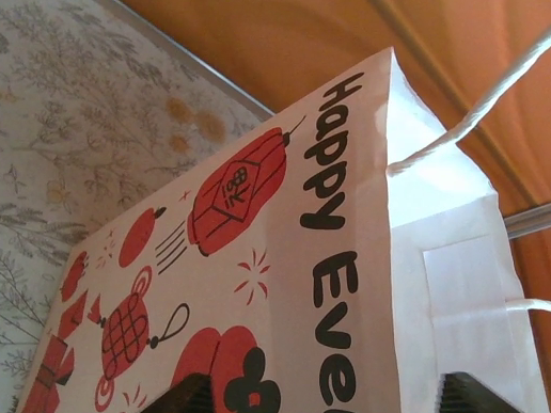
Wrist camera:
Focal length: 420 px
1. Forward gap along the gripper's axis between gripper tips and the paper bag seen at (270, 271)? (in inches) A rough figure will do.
2 in
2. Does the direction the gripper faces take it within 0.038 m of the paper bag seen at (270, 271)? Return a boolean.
true
